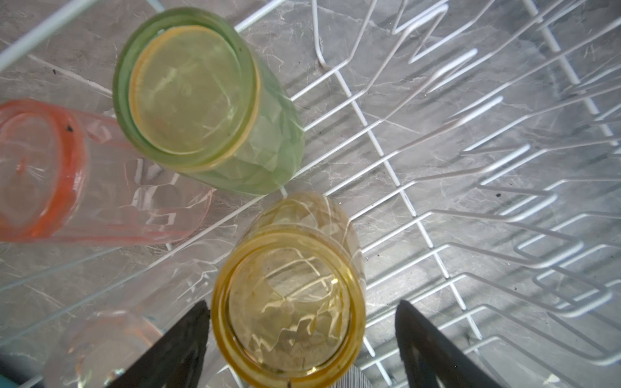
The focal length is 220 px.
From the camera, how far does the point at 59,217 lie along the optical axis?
0.096 m

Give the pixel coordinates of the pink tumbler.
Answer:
[40,168]

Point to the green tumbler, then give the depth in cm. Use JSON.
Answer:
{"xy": [201, 97], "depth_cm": 8.9}

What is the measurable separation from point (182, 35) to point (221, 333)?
0.114 metres

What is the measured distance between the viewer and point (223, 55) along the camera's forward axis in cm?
8.8

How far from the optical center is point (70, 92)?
0.220 metres

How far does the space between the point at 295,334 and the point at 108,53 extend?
292 millimetres

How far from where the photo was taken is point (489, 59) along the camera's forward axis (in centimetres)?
18.4

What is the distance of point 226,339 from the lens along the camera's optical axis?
0.290 ft

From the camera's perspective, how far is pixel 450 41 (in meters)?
0.187

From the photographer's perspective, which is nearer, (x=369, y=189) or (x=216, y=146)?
(x=216, y=146)

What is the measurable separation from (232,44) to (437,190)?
0.186m

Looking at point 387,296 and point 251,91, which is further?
point 387,296

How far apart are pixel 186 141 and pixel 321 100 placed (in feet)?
0.451

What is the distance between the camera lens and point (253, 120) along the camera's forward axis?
90 mm

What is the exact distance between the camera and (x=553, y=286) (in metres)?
0.183

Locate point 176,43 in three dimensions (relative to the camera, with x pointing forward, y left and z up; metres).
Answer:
(0.088, 0.051, 0.056)

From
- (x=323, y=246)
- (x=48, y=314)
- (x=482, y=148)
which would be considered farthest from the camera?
(x=48, y=314)

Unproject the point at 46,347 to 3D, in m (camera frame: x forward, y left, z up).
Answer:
(0.226, 0.267, -0.153)
